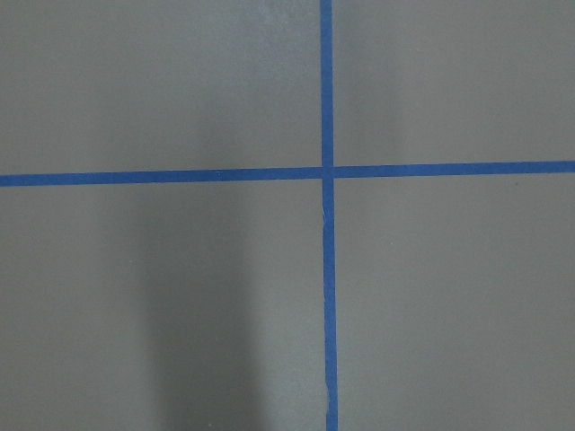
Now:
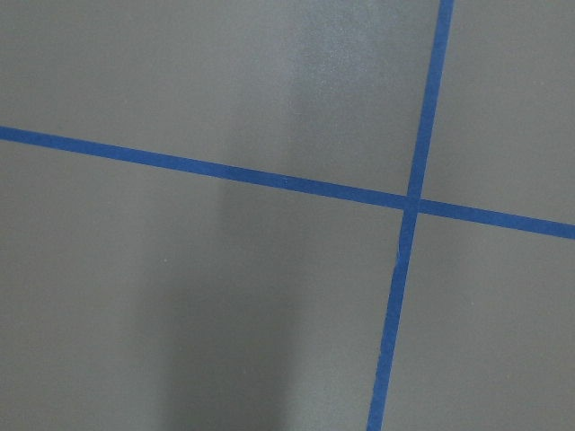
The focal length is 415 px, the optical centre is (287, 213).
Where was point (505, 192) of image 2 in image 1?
[402, 148]
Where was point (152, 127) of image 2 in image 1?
[95, 150]
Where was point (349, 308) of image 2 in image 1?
[293, 269]
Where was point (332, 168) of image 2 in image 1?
[256, 155]
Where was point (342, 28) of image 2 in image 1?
[241, 34]
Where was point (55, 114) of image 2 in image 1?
[8, 155]
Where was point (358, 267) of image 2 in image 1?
[293, 234]
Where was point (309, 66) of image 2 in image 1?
[219, 72]
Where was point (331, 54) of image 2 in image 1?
[235, 58]
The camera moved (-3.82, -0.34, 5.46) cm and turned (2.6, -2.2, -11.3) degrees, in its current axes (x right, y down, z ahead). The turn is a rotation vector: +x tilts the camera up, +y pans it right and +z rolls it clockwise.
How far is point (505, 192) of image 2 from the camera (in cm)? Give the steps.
Match in image 1: (402, 148)
Lens distortion: small
Without the rotation = (402, 148) rotated by (-2.6, 2.2, 11.3) degrees = (427, 192)
Shift in x = 427 − 505 = -78 px
Pixels from centre = 427 − 287 = 140 px
Depth = (focal length × move right − pixels from centre × move ahead) ÷ shift = (415 × (-3.82) − 140 × 5.46) ÷ (-78) = (-1585.3 − 764.4) ÷ (-78) = -2349.7 ÷ (-78) = 30.1 cm
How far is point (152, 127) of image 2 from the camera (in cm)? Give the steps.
Match in image 1: (95, 150)
Lens distortion: small
Without the rotation = (95, 150) rotated by (-2.6, 2.2, 11.3) degrees = (129, 136)
Shift in x = 129 − 152 = -23 px
Pixels from centre = 129 − 287 = -158 px
Depth = (focal length × move right − pixels from centre × move ahead) ÷ shift = (415 × (-3.82) − (-158) × 5.46) ÷ (-23) = (-1585.3 − (-862.68)) ÷ (-23) = -722.62 ÷ (-23) = 31.4 cm
